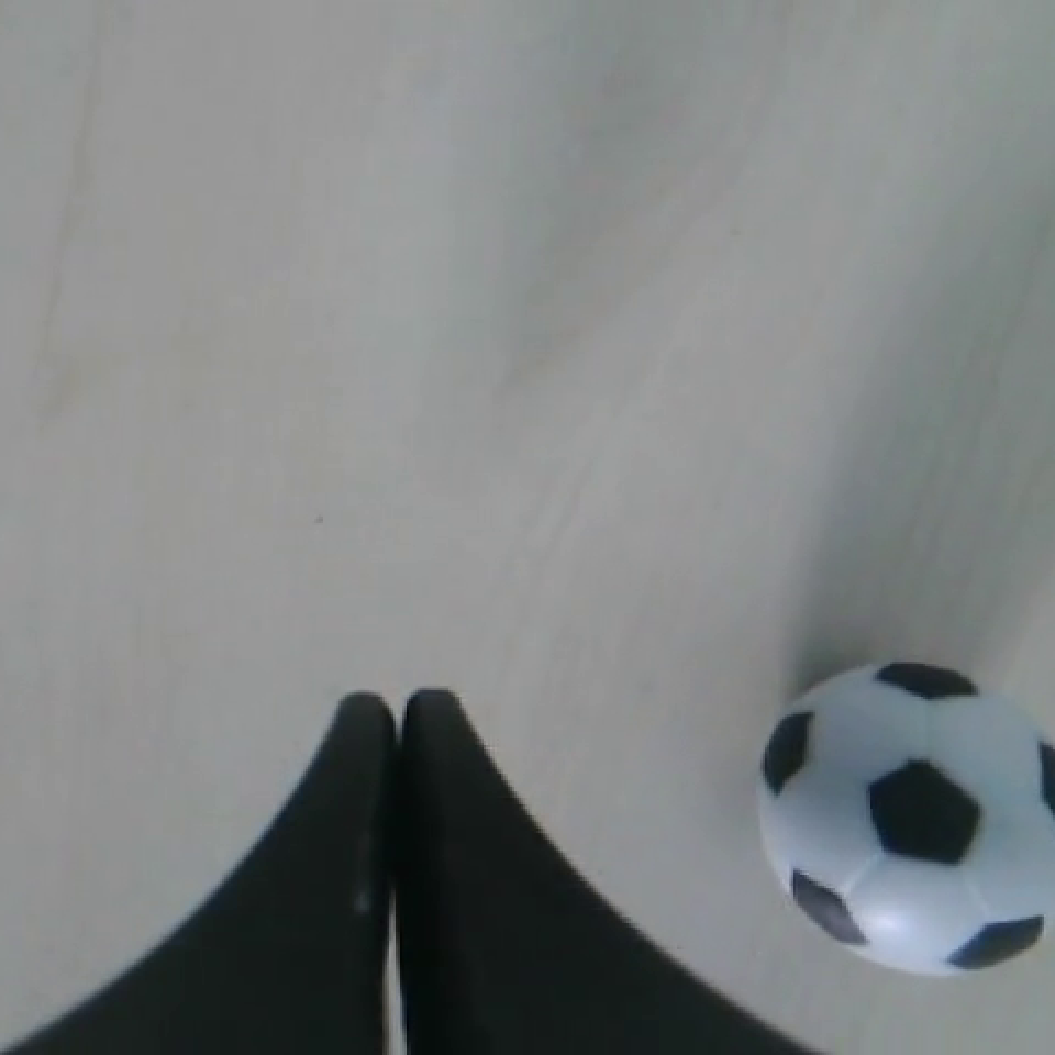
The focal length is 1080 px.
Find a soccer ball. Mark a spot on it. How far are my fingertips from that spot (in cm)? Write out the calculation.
Where the fingertips would meet: pixel (405, 771), depth ≈ 12.0 cm
Soccer ball: pixel (919, 816), depth ≈ 11.9 cm
Ahead = object depth − fingertip depth = 11.9 − 12.0 = -0.1 cm
Right of the fingertips ≈ 5.6 cm
Down from the fingertips ≈ 0.4 cm
Straight-line distance = √(ahead² + right² + down²) = √((-0.1)² + 5.6² + 0.4²) = 5.6 cm
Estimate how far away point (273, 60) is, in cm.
13.3
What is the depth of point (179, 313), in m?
0.136
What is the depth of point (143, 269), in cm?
13.5
